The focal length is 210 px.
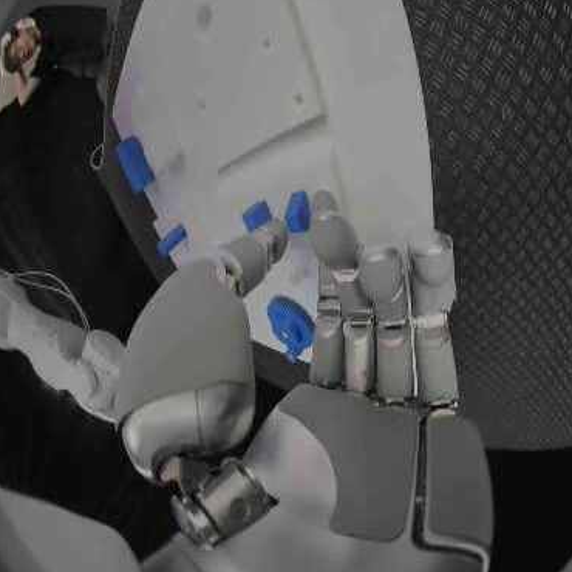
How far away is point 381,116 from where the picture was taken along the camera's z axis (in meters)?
0.086

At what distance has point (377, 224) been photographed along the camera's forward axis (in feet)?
0.399

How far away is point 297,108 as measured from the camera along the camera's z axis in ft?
0.322

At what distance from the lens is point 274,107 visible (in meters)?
0.104

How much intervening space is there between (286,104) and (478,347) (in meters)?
0.208

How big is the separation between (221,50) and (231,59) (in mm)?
11

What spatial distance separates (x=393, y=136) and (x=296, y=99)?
5.5cm

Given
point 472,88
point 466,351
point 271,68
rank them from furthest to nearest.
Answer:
point 466,351 > point 271,68 > point 472,88

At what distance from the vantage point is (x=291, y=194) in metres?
0.132

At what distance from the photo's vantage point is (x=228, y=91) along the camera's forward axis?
0.114 meters

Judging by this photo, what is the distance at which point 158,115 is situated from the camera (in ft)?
0.543

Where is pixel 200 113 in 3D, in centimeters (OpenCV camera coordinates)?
(-7.2, -10.8, 13.8)

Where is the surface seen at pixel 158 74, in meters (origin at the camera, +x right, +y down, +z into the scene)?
(-0.126, -0.155, 0.138)

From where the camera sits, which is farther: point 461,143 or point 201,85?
point 201,85

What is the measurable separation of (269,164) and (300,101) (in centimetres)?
5.0

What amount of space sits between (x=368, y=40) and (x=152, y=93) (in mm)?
206

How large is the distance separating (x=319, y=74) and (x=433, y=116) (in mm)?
63

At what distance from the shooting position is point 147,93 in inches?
6.15

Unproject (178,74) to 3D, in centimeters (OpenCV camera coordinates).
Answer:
(-9.4, -13.7, 12.7)

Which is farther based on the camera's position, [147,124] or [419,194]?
[147,124]

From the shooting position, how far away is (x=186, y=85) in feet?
0.423

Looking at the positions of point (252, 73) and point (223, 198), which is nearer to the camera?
point (252, 73)

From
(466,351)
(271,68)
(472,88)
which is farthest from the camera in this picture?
(466,351)
